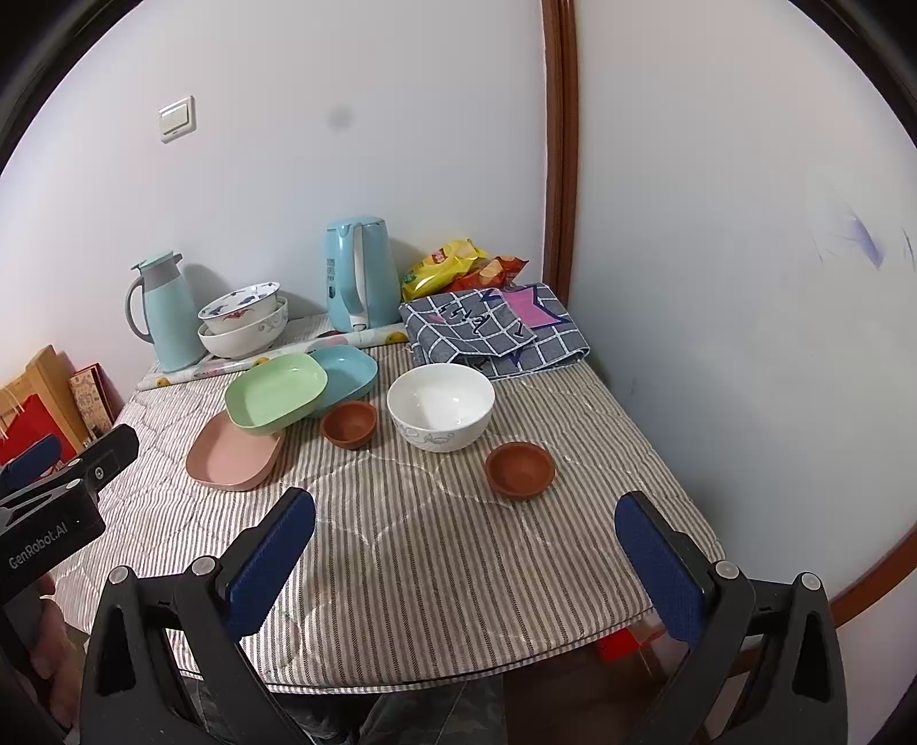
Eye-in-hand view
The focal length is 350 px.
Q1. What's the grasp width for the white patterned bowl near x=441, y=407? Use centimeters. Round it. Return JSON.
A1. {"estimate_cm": 12}

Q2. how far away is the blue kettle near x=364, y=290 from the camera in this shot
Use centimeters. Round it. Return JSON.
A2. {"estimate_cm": 57}

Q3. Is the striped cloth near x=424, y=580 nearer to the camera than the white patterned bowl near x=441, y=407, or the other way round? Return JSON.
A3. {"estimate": "striped cloth"}

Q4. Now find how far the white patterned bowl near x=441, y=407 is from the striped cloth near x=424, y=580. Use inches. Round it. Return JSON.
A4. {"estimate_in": 8}

